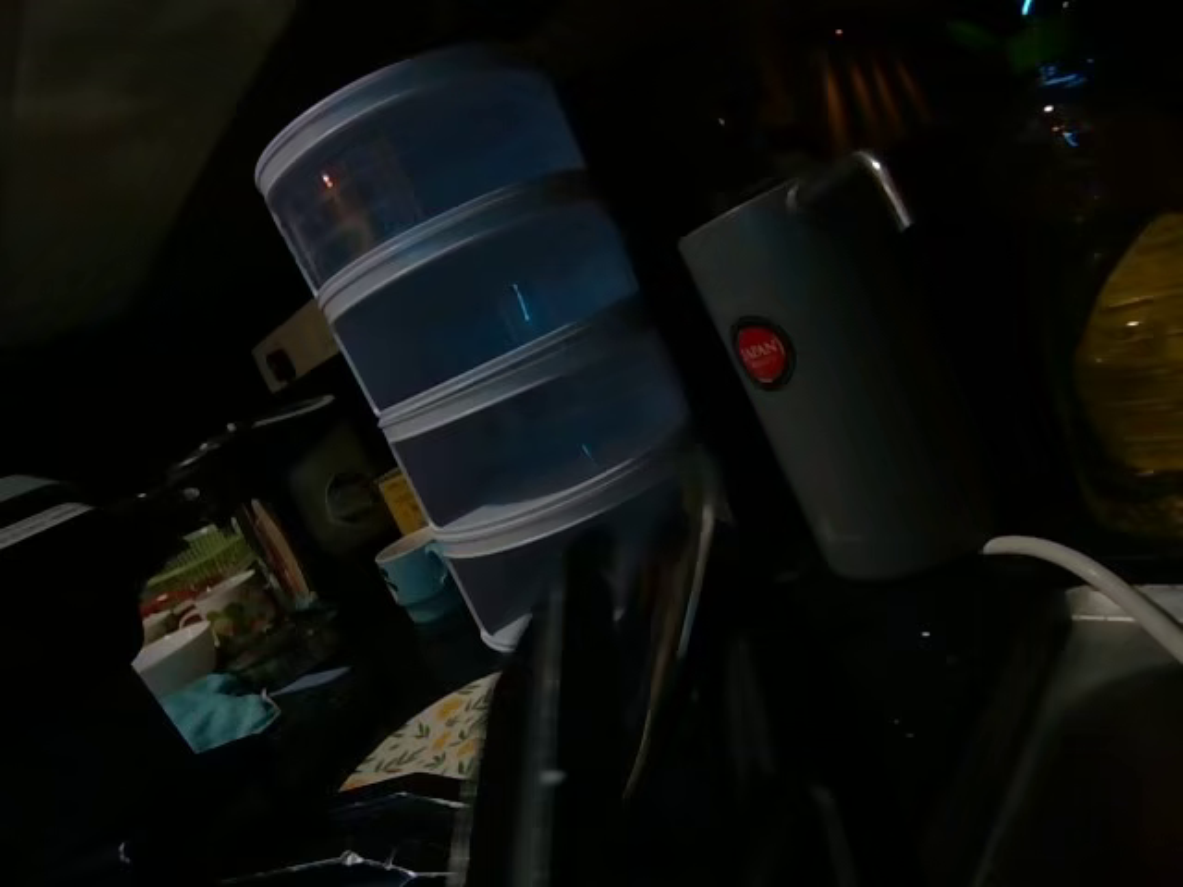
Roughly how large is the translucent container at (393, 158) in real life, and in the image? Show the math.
Actual size: about 20.7 cm
Edge pixels: (274, 213), (550, 86)
Size in pixels = sqrt((550 - 274)^2 + (213 - 86)^2) = 304 px
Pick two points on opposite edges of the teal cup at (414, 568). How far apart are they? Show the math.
Actual size: about 8.7 cm
Edge pixels: (400, 540), (439, 618)
Size in pixels = sqrt((439 - 400)^2 + (618 - 540)^2) = 87 px
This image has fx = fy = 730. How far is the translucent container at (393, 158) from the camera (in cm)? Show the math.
Depth = focal length * actual size / size in pixels = 730 * 20.7 / 304 = 49.7 cm
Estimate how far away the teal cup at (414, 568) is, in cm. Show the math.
Depth = focal length * actual size / size in pixels = 730 * 8.7 / 87 = 73.0 cm
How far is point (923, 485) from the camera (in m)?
0.413
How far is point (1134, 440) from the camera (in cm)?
37.7
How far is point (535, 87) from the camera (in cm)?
49.8
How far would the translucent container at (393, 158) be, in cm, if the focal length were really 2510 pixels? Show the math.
Depth = focal length * actual size / size in pixels = 2510 * 20.7 / 304 = 170.9 cm
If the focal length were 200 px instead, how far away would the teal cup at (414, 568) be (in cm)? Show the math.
Depth = focal length * actual size / size in pixels = 200 * 8.7 / 87 = 20.0 cm
